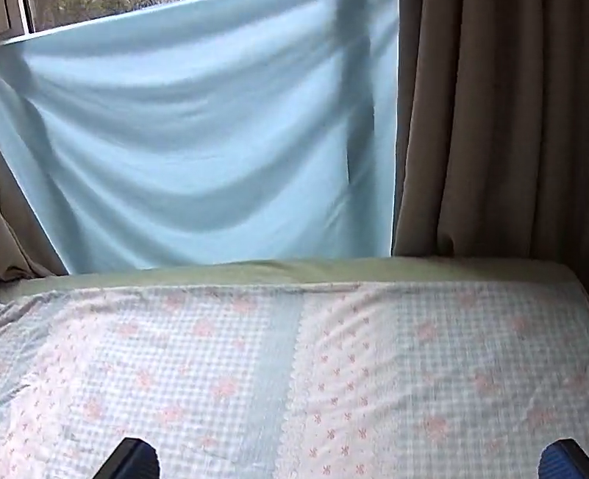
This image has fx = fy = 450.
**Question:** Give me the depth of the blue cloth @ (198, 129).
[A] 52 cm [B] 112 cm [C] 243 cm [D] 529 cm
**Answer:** [B]

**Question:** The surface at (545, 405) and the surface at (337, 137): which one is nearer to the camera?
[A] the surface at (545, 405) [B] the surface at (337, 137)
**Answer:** [A]

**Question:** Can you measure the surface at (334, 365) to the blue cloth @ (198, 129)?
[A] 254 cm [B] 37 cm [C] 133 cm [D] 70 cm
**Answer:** [D]

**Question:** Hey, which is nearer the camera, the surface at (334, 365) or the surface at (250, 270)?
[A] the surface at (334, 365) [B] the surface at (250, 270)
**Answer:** [A]

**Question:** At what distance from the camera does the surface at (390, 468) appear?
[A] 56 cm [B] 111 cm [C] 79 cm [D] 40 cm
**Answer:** [A]

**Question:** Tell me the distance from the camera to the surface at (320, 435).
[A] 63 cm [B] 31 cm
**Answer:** [A]

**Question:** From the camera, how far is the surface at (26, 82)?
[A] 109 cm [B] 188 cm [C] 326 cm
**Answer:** [A]

